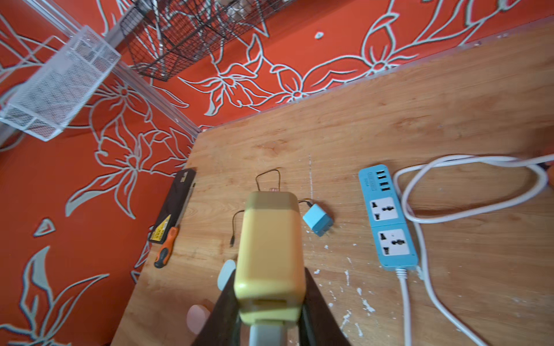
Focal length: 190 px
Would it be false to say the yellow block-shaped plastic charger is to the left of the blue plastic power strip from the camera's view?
No
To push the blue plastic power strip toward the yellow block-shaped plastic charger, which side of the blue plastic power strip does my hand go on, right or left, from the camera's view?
Right
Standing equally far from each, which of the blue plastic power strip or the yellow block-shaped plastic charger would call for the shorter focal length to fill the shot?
The blue plastic power strip
